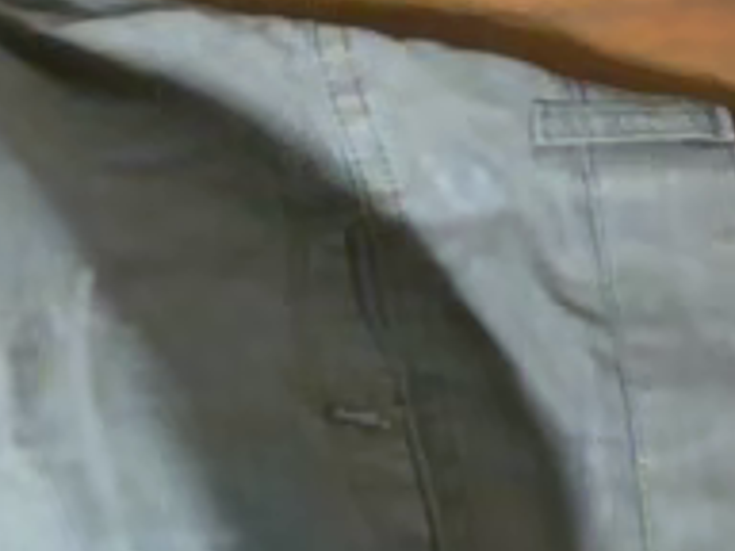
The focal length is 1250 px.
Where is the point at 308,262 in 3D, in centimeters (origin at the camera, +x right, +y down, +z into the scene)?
(-1.6, -0.4, 32.2)

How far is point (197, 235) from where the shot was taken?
312 millimetres

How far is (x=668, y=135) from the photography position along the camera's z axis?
0.312 metres

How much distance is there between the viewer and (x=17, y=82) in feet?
1.069

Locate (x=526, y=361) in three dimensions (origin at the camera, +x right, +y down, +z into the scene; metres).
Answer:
(0.038, 0.020, 0.315)

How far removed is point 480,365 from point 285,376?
58 millimetres

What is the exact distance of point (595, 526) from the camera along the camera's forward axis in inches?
11.99

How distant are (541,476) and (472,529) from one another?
0.098 feet

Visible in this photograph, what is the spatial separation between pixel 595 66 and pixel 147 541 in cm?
18.1

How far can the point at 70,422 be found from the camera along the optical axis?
0.819 feet

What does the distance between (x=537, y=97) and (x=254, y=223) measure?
80 millimetres

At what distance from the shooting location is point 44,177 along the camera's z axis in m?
0.293

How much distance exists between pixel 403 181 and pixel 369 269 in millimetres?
25

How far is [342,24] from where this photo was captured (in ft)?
1.162

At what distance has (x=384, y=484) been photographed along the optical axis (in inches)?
10.88

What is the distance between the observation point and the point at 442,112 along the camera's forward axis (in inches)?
12.67

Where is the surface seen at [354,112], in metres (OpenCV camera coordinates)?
(-0.004, -0.044, 0.330)

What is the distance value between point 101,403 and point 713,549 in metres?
0.147
